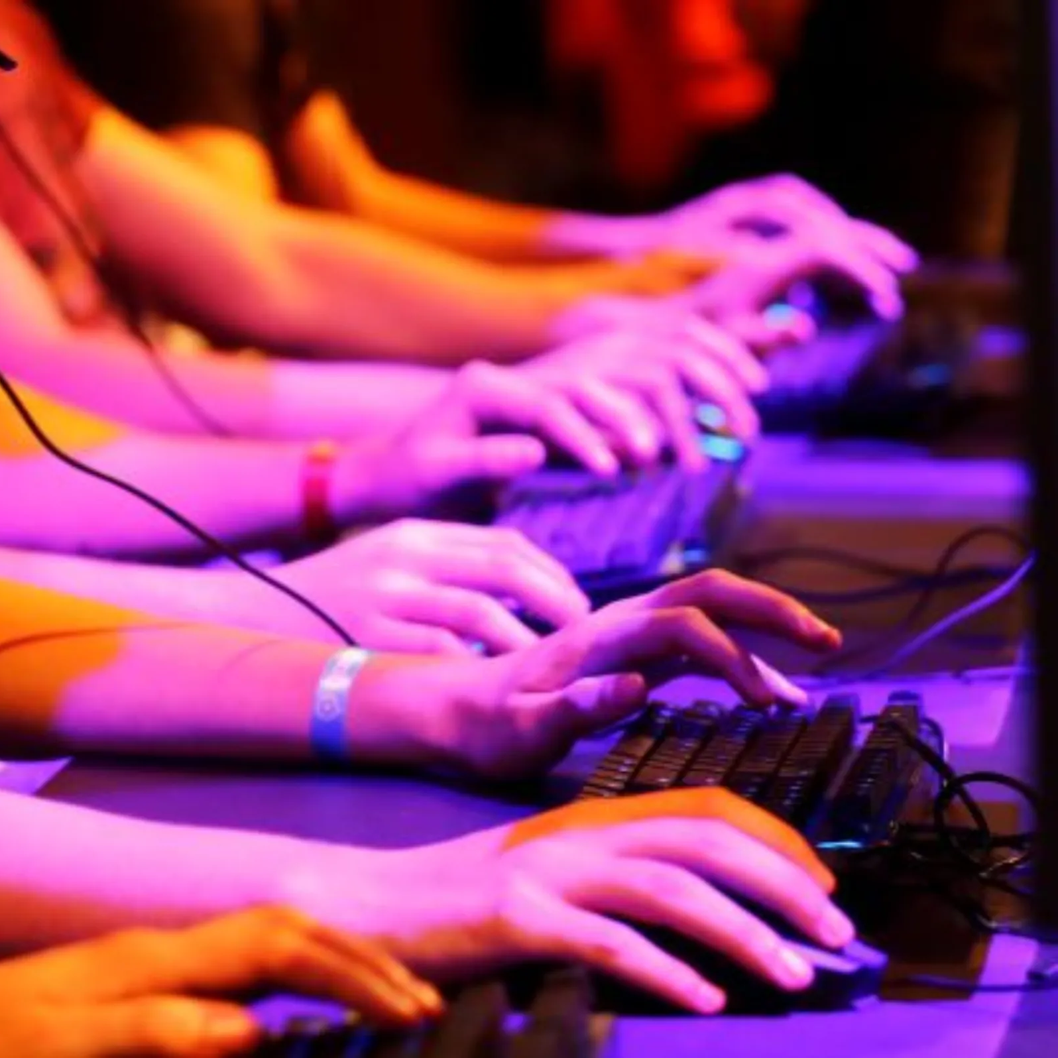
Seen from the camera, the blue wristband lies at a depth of 6.3 ft.
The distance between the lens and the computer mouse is 5.0 ft.
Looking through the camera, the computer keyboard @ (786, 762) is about 5.7 ft away.
